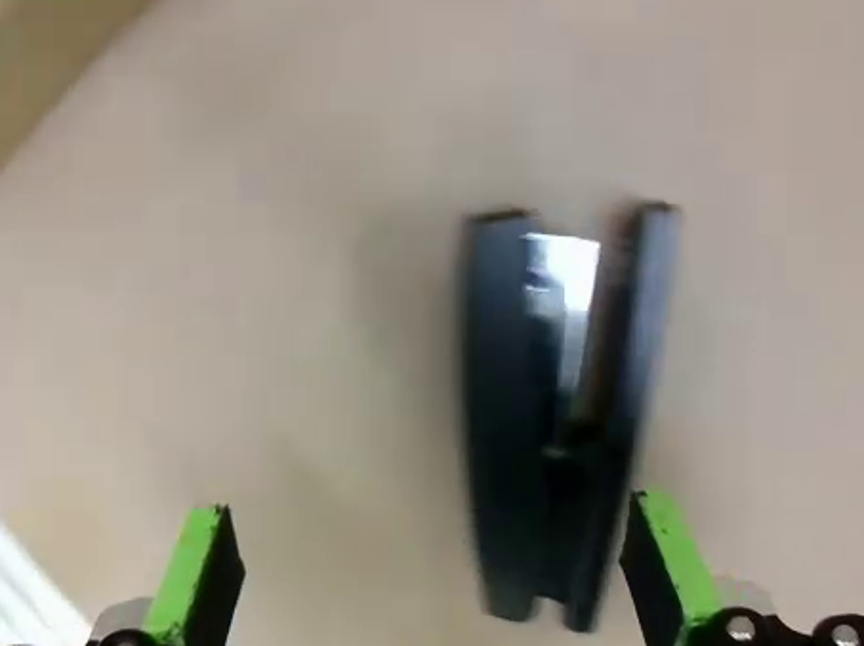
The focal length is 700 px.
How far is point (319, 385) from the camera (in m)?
0.208
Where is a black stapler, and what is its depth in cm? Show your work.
Location: (559, 410)
Edges: (462, 401), (643, 419)
Span in pixels = √((643 − 462)² + (419 − 401)²) = 182 px
Real span ≈ 4.7 cm
Distance = focal length × real span / span in pixels = 700 × 4.7 / 182 = 18.1 cm
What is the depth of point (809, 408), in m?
0.193
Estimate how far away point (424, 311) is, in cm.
20.1
